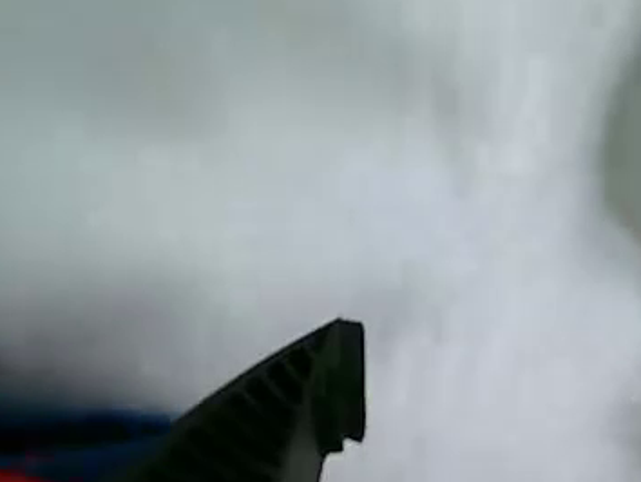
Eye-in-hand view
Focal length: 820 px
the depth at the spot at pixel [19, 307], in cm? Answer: around 17.3 centimetres
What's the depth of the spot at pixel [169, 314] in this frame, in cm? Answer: around 17.1 centimetres
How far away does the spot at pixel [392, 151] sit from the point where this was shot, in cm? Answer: around 15.3 centimetres
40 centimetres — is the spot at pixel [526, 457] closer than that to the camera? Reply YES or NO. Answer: YES
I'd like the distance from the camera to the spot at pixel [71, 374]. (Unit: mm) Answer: around 179 millimetres
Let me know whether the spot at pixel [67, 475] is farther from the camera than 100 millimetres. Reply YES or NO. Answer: YES
